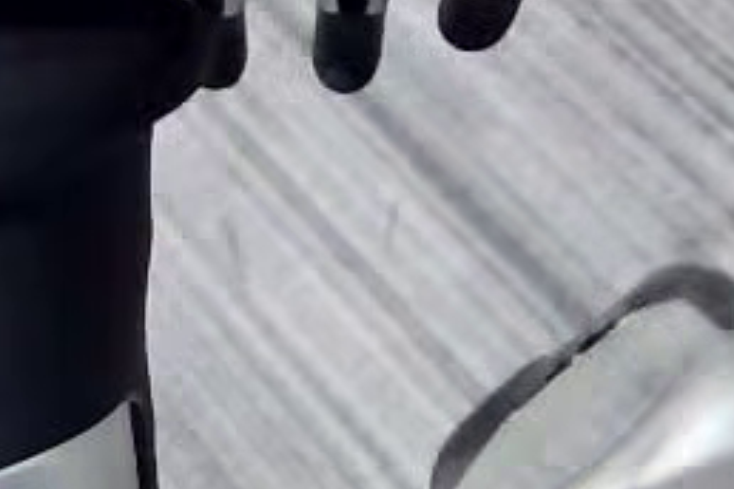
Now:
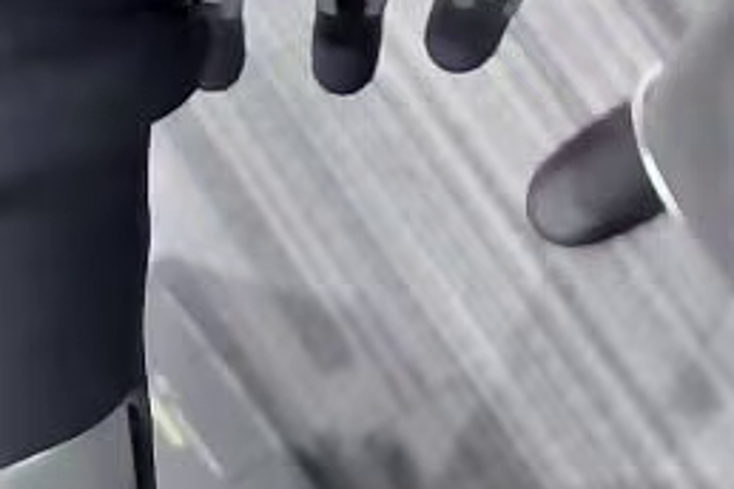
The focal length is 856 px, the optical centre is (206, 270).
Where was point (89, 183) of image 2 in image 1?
on the gripper
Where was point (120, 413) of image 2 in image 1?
on the gripper
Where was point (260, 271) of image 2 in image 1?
out of view
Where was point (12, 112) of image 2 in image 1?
on the gripper
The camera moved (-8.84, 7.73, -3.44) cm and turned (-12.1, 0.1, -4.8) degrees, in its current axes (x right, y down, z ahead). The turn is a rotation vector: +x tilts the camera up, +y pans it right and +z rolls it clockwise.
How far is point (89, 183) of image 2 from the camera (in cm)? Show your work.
Match in image 1: it moves with the camera, so can't triangulate
Depth: about 5.6 cm
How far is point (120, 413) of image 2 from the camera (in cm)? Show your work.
Match in image 1: it moves with the camera, so can't triangulate
Depth: about 6.6 cm
